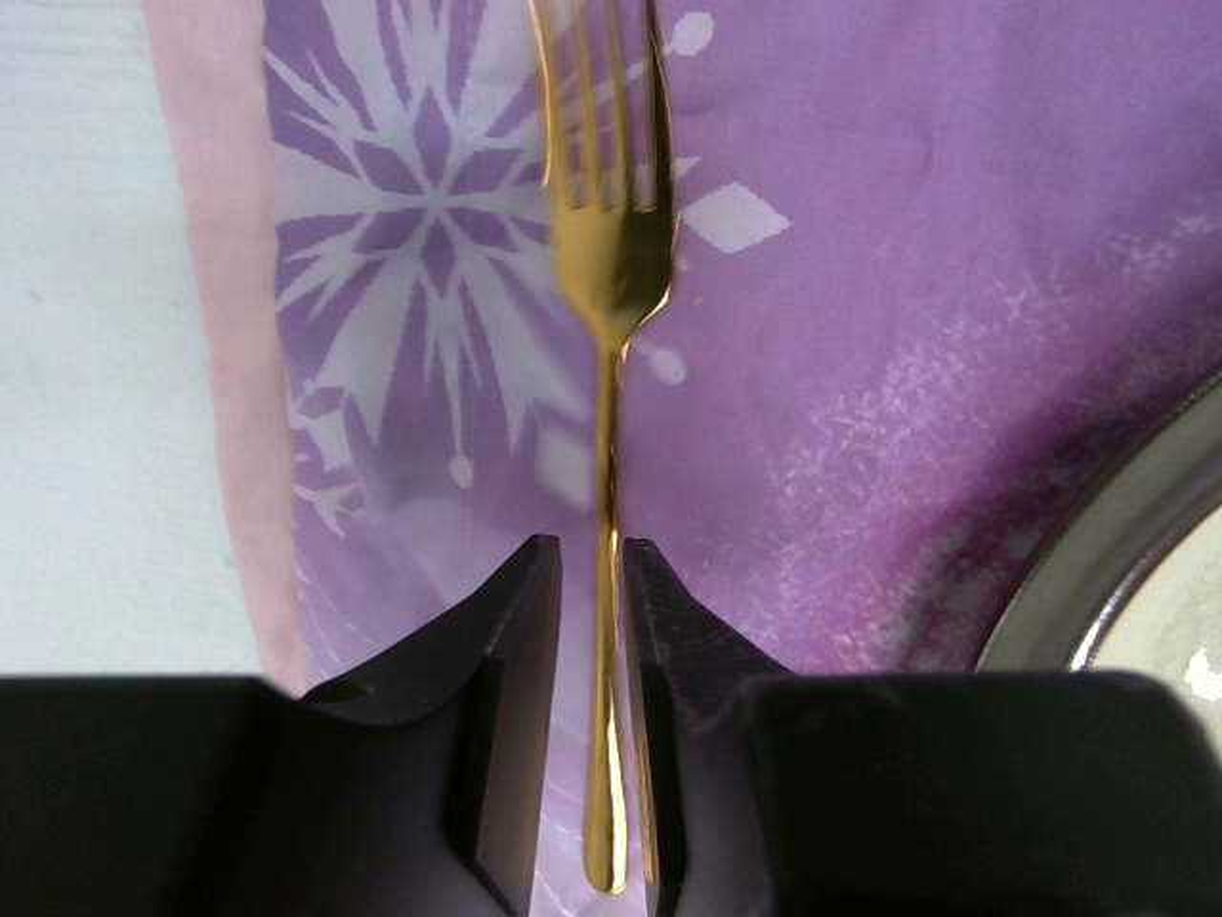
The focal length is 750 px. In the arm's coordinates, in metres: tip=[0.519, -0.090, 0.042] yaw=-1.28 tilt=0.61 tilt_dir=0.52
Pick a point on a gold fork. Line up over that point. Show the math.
Gold fork: pixel (611, 268)
Spot straight below the gripper: (596, 532)
Offset right in the picture ≈ 0.005 m
Offset up in the picture ≈ 0.054 m
Picture right, in the arm's axes = (cos(yaw), sin(yaw)) = (cos(-1.28), sin(-1.28)) = (0.287, -0.958)
Picture up, in the arm's axes = (-sin(yaw), cos(yaw)) = (0.958, 0.287)
Move = offset right · picture right + offset up · picture up = 0.005 · (0.287, -0.958) + 0.054 · (0.958, 0.287) = (0.053, 0.011) m
Target = tip + move = (0.519, -0.090) + (0.053, 0.011) = (0.572, -0.079) m
Length of the move = √(0.053² + 0.011²) = 0.054 m
Lined up before the move (within 0.02 m)? 0.054 ≥ 0.02, so no
